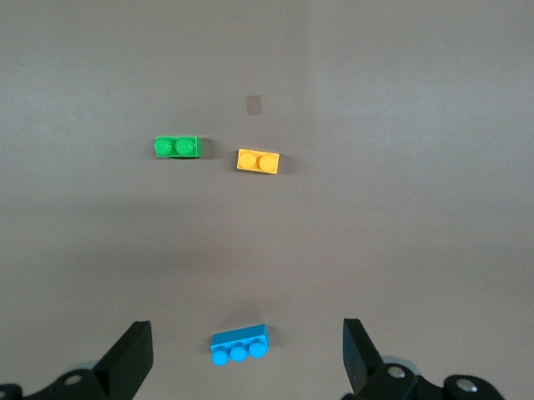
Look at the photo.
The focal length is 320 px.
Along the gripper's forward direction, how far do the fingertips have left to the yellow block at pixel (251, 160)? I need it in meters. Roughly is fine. Projected onto the approach axis, the distance from the fingertips to the yellow block at pixel (251, 160) comes to 0.33 m.
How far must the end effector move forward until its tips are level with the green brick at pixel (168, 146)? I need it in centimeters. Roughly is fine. The gripper's remaining advance to be level with the green brick at pixel (168, 146) is 32 cm.
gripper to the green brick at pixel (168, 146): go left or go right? Relative to my fingers, the green brick at pixel (168, 146) is on my left.
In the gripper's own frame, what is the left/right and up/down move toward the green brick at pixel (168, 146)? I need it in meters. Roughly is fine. To line the gripper up with the green brick at pixel (168, 146) in its own frame, it should move 0.14 m to the left and 0.12 m up.
